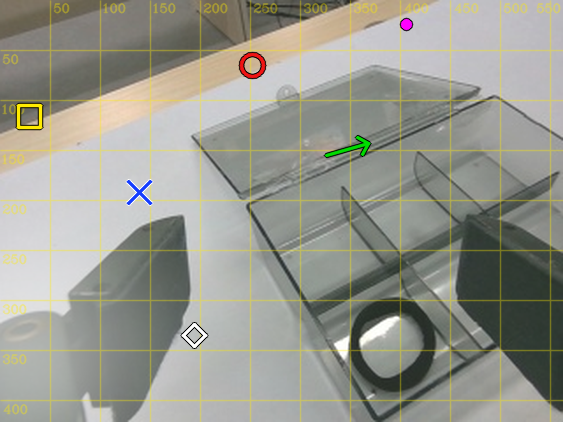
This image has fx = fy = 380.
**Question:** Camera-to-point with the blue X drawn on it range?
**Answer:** The camera is 11.2 in from the point with the blue X drawn on it.

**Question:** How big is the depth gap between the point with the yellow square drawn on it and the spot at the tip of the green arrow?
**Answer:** About 44.9 in.

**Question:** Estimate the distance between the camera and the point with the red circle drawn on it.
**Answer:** About 16.6 in from the camera.

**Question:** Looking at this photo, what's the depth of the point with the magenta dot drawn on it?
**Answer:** It's about 16.4 in away.

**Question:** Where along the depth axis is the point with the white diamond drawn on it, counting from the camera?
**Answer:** Around 8.3 in.

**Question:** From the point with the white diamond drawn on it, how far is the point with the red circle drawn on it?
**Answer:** roughly 12.2 in

